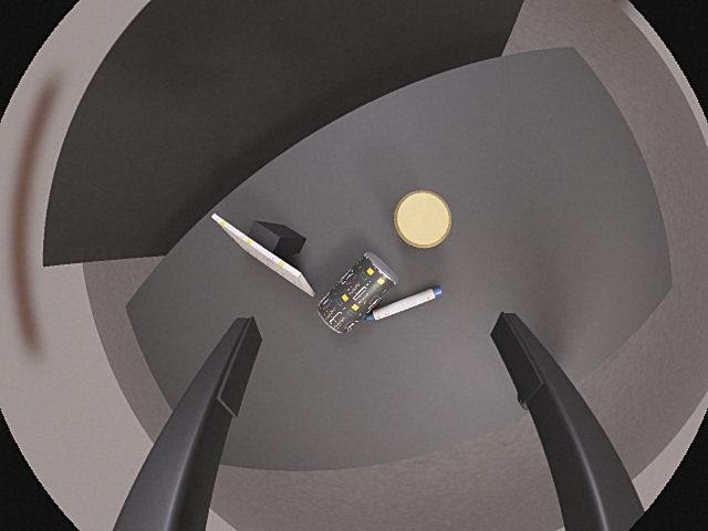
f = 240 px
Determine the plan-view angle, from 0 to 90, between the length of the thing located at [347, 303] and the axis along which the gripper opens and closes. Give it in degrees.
47
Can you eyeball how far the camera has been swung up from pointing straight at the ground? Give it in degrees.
13
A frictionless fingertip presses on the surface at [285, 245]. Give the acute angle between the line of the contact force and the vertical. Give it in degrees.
90
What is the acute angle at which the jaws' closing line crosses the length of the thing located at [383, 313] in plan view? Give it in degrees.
23
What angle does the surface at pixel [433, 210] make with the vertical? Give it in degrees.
90
